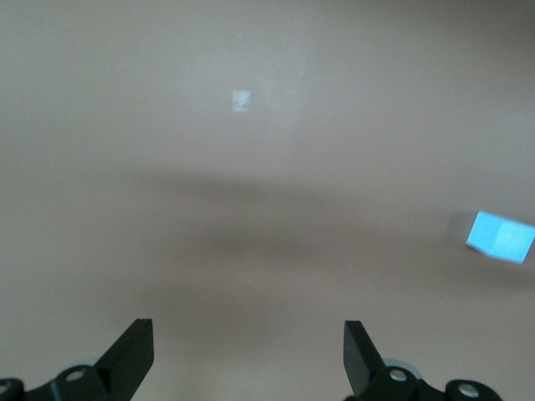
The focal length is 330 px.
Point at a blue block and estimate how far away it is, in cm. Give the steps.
Position in the image: (498, 237)
Edges: (495, 257), (506, 219)
Apparent size = √((506 - 495)² + (257 - 219)²) = 40 px
Actual size ≈ 6.4 cm
Depth = focal length × actual size / apparent size = 330 × 6.4 / 40 = 52.8 cm
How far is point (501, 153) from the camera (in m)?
0.536
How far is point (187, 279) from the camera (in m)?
0.567
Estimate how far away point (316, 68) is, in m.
0.493
